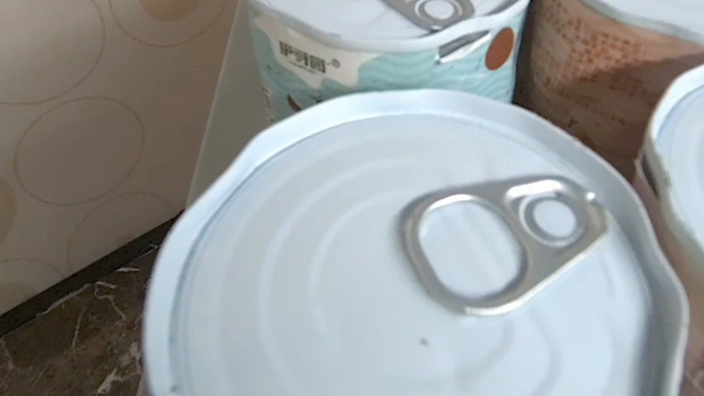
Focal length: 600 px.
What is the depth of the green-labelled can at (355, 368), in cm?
7.6
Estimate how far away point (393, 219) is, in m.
0.092
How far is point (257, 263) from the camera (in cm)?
8.6
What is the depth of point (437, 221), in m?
0.092
